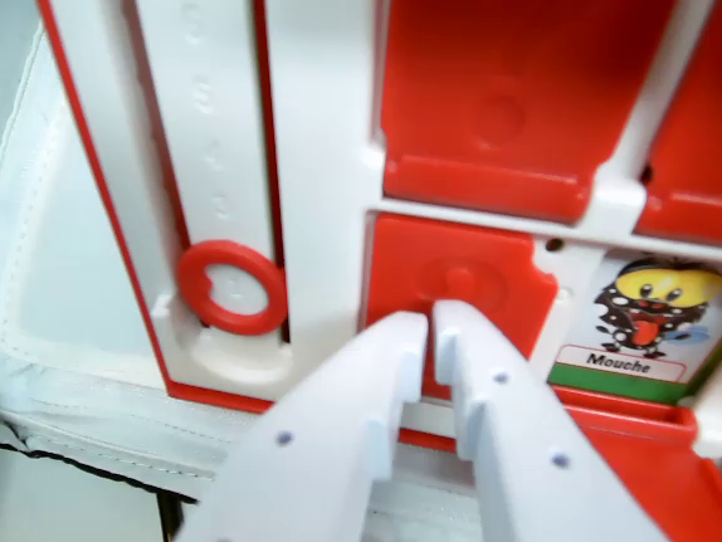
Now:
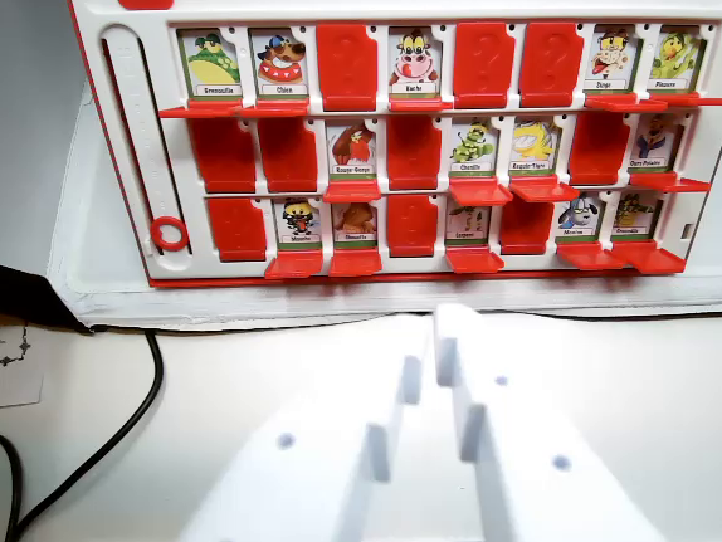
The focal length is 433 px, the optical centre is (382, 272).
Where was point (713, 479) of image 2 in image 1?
out of view
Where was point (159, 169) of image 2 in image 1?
[221, 73]
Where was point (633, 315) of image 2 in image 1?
out of view
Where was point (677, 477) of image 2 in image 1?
out of view
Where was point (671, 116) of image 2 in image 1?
out of view
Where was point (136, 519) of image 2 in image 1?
out of view
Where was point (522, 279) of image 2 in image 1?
out of view
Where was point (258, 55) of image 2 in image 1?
out of view
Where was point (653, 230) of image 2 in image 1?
out of view
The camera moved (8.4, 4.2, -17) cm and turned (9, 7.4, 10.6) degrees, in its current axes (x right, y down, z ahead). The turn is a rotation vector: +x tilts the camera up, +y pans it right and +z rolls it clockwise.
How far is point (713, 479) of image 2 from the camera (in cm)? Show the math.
Same point in image 1: out of view, so can't triangulate
Depth ~ 24.4 cm
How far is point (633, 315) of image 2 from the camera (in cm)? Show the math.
Same point in image 1: out of view, so can't triangulate
Depth ~ 26.6 cm
